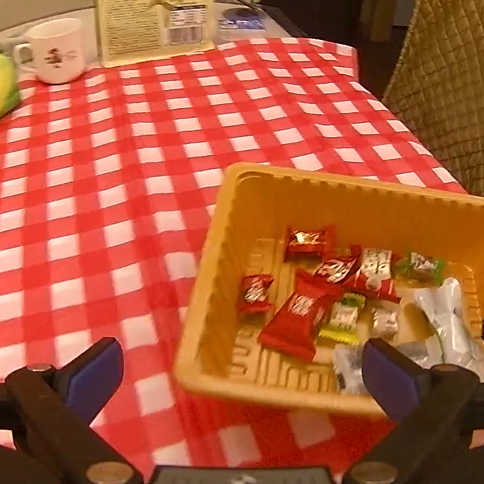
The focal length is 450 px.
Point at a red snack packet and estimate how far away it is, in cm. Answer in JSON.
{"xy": [289, 333], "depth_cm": 33.0}
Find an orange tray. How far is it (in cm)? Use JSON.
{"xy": [477, 235], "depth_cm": 38.7}
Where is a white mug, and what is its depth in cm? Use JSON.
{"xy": [54, 47], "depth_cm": 57.3}
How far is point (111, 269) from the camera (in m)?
0.39
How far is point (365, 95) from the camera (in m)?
0.64
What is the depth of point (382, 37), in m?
2.79
